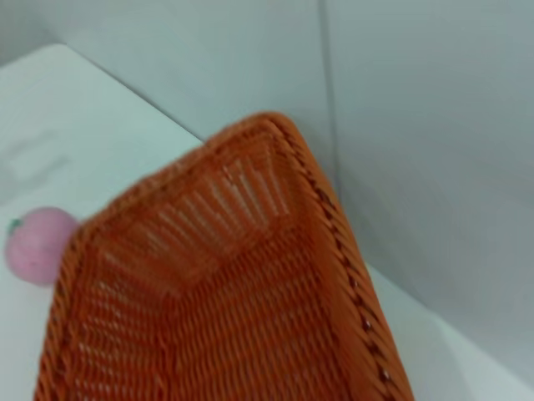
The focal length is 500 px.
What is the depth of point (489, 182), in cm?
28.1
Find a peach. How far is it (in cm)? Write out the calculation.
Location: (37, 245)
Edges: (21, 279), (51, 207)
Apparent size = sqrt((51 - 21)^2 + (279 - 207)^2) = 78 px
Real size: about 6.7 cm
Distance = focal length * real size / apparent size = 500 * 6.7 / 78 = 42.9 cm
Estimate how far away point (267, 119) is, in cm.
38.3
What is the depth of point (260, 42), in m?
0.36
